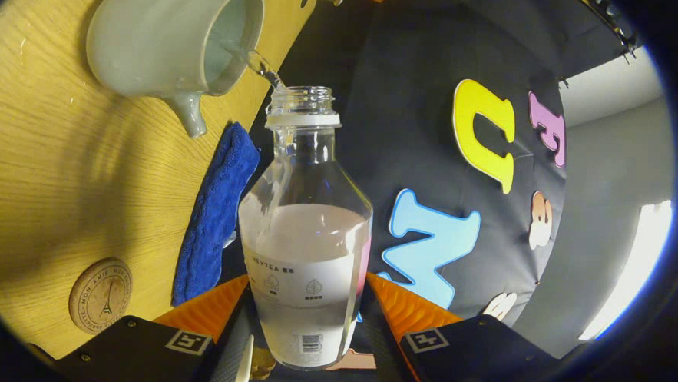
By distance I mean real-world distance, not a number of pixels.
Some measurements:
- straight-line distance the spot at (306,161) to the spot at (422,167): 50.1 cm
- more distant of the spot at (173,250) / the spot at (367,134): the spot at (367,134)
- depth diff the spot at (411,102) - the spot at (310,195): 46.4 cm
- the spot at (306,161)/the spot at (436,196) farther from lens: the spot at (436,196)
